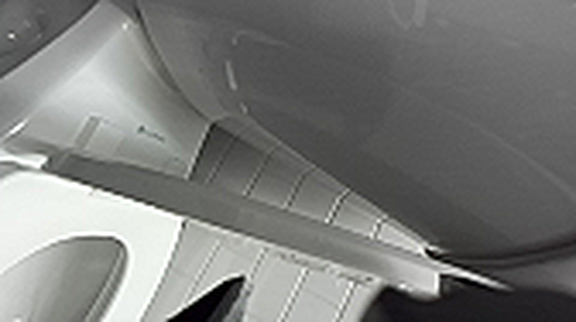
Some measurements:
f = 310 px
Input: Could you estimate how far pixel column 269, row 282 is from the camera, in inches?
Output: 21.9 in
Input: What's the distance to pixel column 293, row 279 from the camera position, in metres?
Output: 0.553 m
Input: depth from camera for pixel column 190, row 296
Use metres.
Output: 0.569 m
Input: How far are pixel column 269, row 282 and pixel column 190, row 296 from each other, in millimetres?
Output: 151 mm
